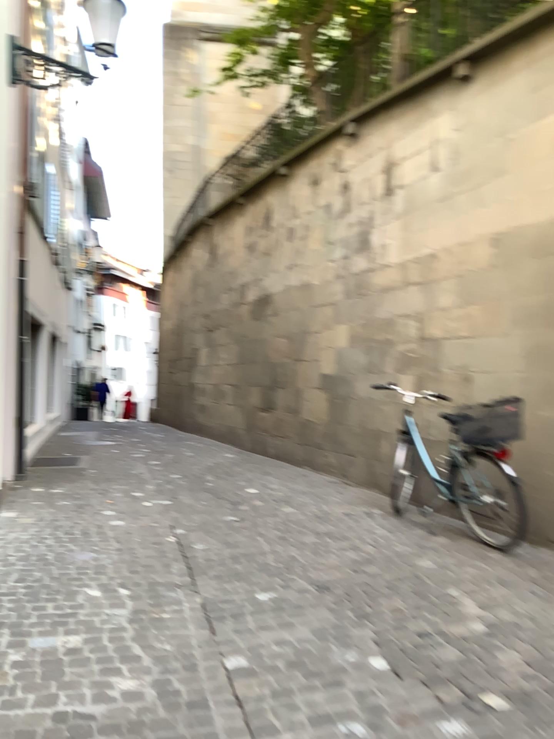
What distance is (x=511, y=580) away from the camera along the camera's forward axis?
3.71 meters

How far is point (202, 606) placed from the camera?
3.35 meters

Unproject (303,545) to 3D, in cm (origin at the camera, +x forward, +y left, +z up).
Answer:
(444, -20, -133)

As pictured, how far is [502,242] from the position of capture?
4809 millimetres

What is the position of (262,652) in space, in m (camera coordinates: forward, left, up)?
(2.81, 0.06, -1.33)

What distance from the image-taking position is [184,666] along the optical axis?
105 inches

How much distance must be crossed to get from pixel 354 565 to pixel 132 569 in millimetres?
1428

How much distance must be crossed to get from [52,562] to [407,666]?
2.32m

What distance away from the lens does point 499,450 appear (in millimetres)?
4273

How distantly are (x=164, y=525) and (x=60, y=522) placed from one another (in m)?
0.80

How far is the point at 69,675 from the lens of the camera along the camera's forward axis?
99.0 inches

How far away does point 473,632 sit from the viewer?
3.00m

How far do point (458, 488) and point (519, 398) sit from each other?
0.81 meters

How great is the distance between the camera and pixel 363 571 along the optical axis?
388 cm

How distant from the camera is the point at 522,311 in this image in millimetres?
4586

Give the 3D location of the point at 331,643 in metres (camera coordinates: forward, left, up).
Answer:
(2.89, -0.26, -1.33)
